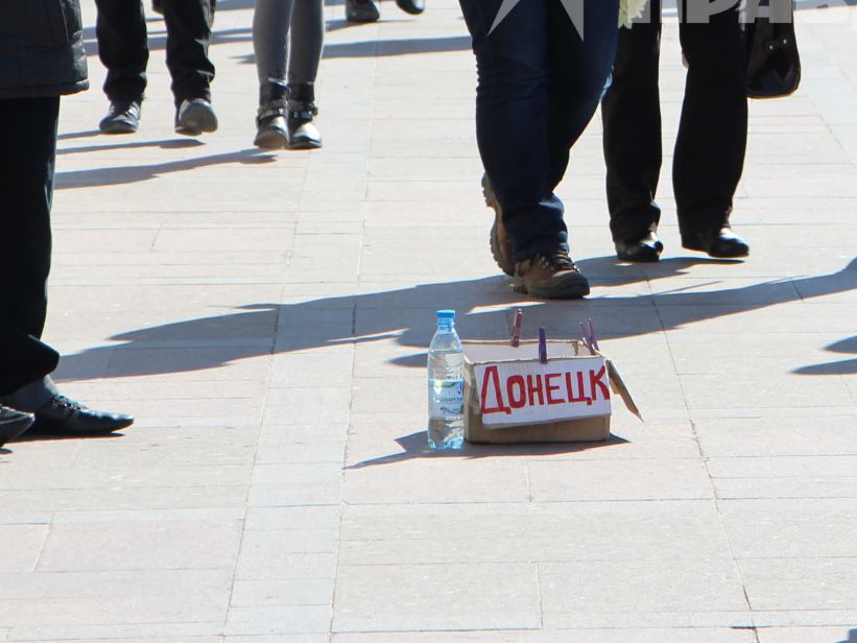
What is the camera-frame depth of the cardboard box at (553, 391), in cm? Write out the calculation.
Edges: (465, 409), (637, 405)
Real size across the line of sight ≈ 32.4 cm
Size in pixels = √((637 - 465)² + (409 - 405)²) = 172 px
Focal length ≈ 5060 px
Depth = focal length · real size / size in pixels = 5060 · 32.4 / 172 = 953.2 cm
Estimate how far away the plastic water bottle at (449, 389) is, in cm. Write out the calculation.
Edges: (446, 309), (446, 450)
Real size across the line of sight ≈ 26.8 cm
Size in pixels = 450 - 309 = 141 px
Depth = focal length · real size / size in pixels = 5060 · 26.8 / 141 = 961.8 cm
